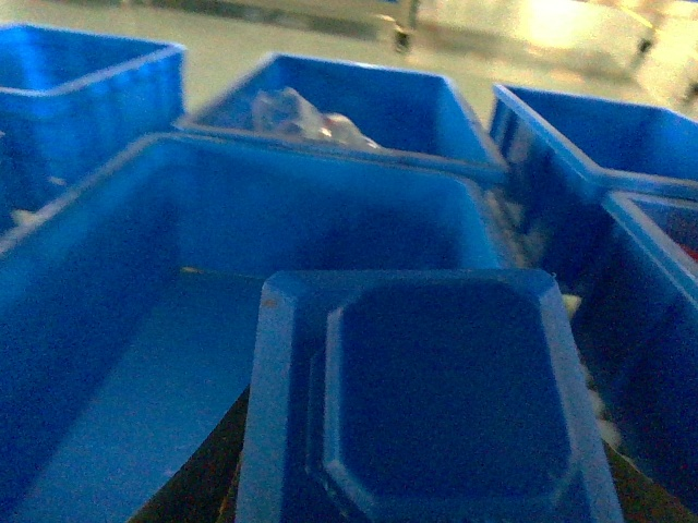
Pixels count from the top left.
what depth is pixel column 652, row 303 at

14.7 inches

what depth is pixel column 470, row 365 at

2.4 inches

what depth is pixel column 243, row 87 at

25.1 inches

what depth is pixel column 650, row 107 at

33.3 inches

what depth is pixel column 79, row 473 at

12.2 inches

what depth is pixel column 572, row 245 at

20.2 inches

